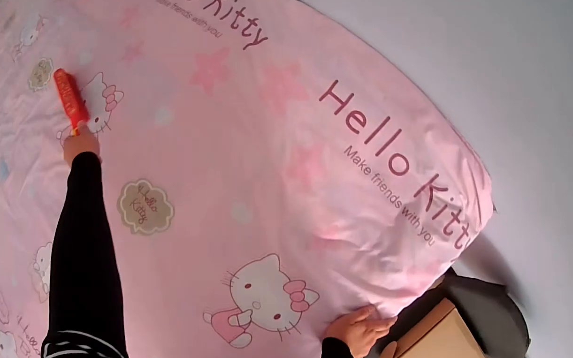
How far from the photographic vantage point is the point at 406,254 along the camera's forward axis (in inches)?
20.07

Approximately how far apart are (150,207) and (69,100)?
327 millimetres

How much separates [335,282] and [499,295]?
1.663 feet

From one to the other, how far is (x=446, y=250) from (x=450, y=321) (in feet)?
1.088

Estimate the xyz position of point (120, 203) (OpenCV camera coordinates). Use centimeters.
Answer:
(-36.0, 4.5, 55.2)

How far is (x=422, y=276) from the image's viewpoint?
509 mm

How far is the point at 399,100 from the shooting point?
0.501 meters

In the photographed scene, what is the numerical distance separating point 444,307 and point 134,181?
2.945ft

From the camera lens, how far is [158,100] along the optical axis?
0.567 metres

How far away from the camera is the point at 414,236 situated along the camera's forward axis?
512 mm

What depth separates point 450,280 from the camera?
0.727 m

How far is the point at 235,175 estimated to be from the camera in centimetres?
55.7

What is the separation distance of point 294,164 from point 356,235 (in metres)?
0.181

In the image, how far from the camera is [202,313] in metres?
0.536

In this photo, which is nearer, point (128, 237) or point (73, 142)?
point (73, 142)

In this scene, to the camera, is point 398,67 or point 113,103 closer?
point 398,67

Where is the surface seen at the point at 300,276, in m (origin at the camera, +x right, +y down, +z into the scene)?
(0.029, 0.182, 0.524)

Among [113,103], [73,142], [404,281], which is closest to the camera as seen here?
[73,142]

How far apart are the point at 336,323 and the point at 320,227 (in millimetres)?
193

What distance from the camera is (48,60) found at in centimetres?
58.8

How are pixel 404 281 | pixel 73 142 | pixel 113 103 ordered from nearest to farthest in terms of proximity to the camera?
pixel 73 142 → pixel 404 281 → pixel 113 103

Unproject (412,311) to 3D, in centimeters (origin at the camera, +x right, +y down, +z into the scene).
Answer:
(41.4, 39.7, 78.0)
